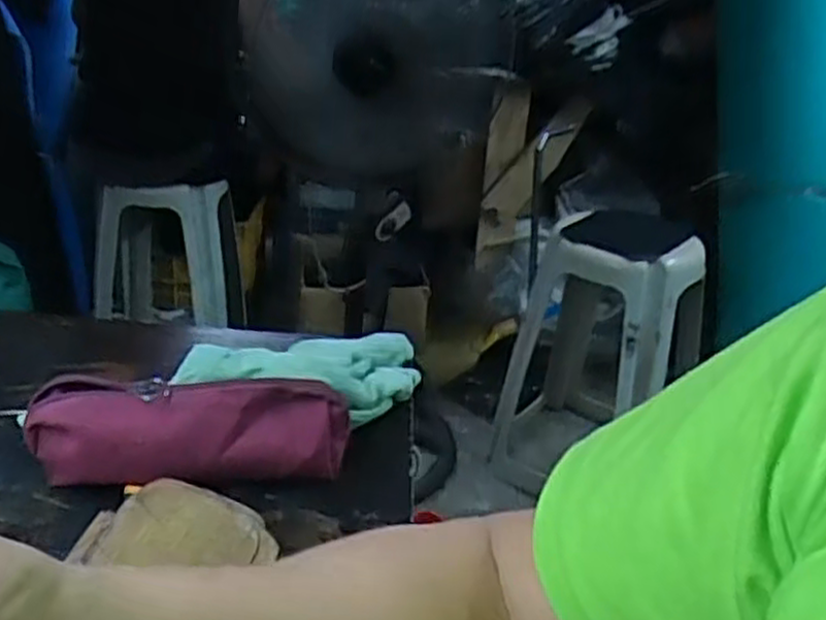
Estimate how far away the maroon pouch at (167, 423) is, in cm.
57.9
